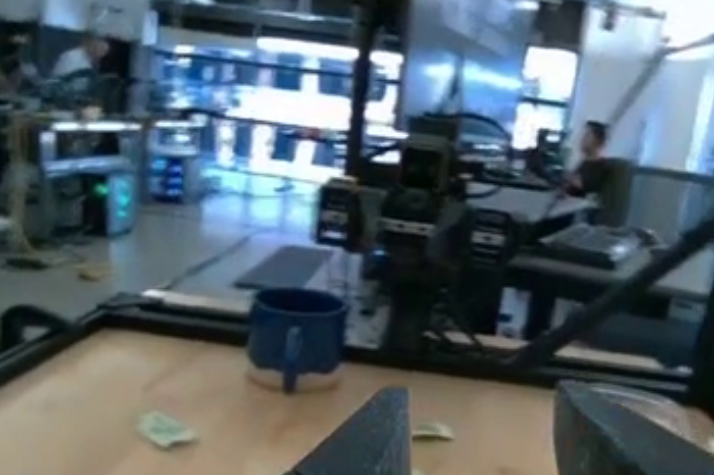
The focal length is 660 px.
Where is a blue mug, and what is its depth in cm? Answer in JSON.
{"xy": [296, 314], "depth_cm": 64.9}
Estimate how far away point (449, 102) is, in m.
1.432
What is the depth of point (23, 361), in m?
0.637
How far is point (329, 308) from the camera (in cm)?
73.1
